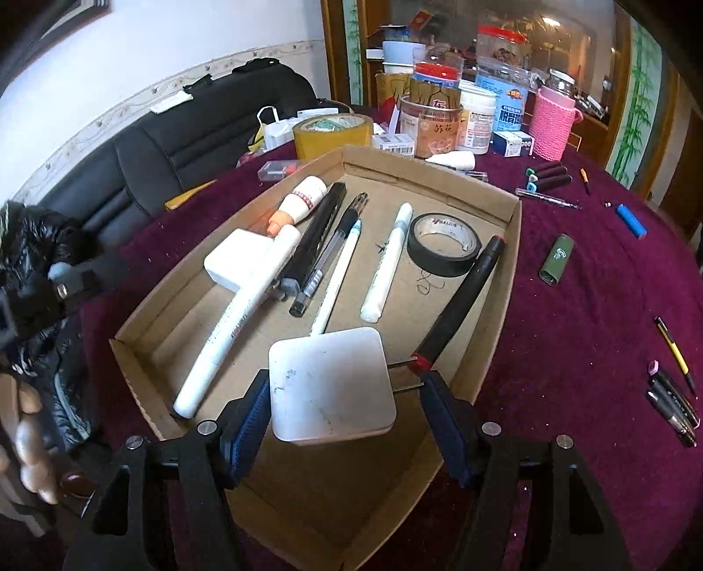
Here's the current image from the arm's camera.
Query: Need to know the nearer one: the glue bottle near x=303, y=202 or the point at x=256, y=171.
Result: glue bottle near x=303, y=202
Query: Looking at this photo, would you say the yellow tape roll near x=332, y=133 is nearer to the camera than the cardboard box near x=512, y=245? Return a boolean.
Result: false
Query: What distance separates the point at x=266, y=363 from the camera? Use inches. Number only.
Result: 6.3
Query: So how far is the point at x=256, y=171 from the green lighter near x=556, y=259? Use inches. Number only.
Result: 14.9
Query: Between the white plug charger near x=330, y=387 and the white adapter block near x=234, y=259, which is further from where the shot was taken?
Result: white adapter block
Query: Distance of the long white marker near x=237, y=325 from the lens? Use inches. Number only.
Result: 6.2
